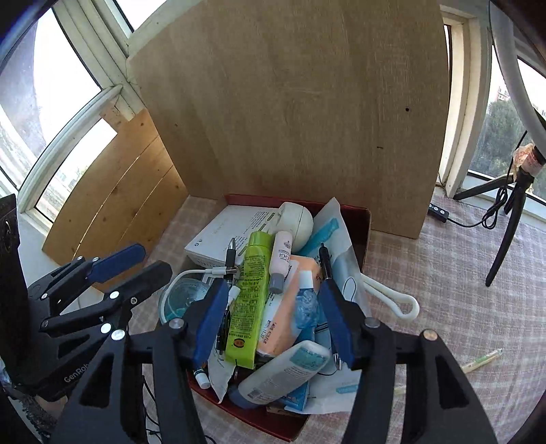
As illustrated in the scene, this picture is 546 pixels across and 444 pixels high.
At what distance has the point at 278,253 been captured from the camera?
0.220 m

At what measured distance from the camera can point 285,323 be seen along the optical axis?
7.17 inches

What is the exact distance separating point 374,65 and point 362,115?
66 millimetres

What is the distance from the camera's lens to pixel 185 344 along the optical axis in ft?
0.218

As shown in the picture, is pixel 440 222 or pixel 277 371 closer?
pixel 277 371

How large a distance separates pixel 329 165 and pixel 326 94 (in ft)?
0.338

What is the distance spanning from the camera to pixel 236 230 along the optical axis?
303mm

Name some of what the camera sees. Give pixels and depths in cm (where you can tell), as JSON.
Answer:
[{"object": "pale stick", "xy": [481, 362]}, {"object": "green tube", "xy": [249, 301], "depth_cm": 20.8}, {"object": "orange pack", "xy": [290, 307], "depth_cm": 18.9}, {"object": "white lotion bottle", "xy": [283, 372], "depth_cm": 15.8}]

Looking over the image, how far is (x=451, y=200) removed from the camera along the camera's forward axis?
29.3cm

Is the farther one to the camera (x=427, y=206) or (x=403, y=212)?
(x=403, y=212)

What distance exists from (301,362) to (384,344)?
11.9cm

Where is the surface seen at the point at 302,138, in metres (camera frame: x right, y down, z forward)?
(0.040, -0.124, 0.272)

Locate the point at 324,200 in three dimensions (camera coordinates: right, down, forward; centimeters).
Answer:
(8.3, -4.5, 33.6)

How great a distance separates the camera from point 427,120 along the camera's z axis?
0.540ft

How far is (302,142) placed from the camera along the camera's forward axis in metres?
0.276

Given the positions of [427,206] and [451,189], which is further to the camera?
[451,189]

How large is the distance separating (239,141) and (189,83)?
0.471 ft

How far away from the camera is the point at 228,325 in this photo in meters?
0.209
